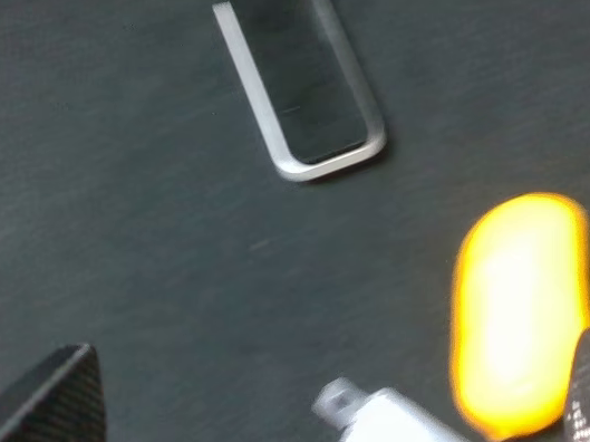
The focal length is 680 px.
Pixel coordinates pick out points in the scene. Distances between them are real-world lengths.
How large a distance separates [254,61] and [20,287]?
0.188 metres

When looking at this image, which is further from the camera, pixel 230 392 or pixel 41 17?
pixel 41 17

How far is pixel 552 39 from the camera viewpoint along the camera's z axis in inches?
15.44

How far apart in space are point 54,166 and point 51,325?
0.096 metres

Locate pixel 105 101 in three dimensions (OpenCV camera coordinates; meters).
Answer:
(-0.117, -0.074, 0.425)

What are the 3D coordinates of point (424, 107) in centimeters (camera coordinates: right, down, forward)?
(7.5, -6.6, 39.3)

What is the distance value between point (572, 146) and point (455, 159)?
0.064m

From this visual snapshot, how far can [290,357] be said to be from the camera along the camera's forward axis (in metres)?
0.368

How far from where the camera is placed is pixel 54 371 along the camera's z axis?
0.094 metres

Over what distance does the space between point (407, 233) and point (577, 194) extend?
9.4 cm

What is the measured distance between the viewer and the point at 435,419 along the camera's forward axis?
34.8 cm

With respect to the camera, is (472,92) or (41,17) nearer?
(472,92)

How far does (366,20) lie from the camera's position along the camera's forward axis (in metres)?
0.413

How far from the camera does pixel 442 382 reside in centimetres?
35.3

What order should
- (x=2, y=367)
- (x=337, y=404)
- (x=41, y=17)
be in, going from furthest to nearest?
1. (x=41, y=17)
2. (x=2, y=367)
3. (x=337, y=404)

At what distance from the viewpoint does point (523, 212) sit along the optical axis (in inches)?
13.00

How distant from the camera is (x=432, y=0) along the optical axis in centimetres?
41.0
